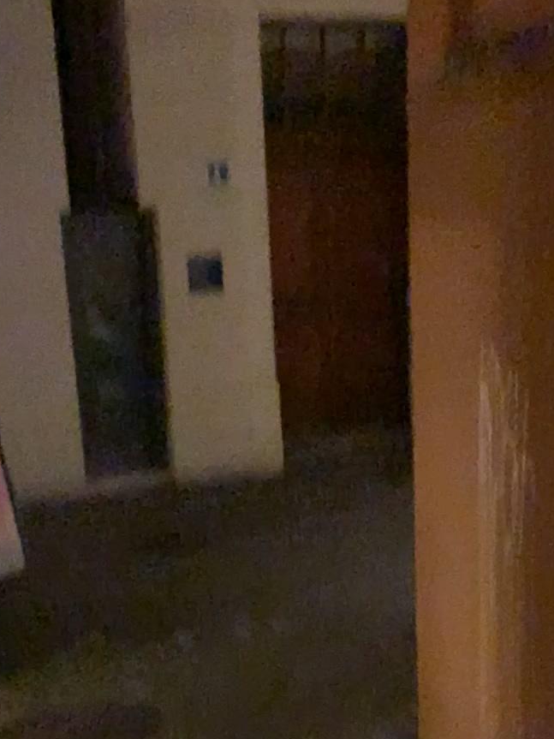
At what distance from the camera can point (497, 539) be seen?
3858mm

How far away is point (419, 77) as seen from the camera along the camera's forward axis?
4.51m

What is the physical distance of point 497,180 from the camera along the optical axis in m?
3.83

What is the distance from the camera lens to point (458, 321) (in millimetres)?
4224

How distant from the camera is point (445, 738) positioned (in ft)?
15.1
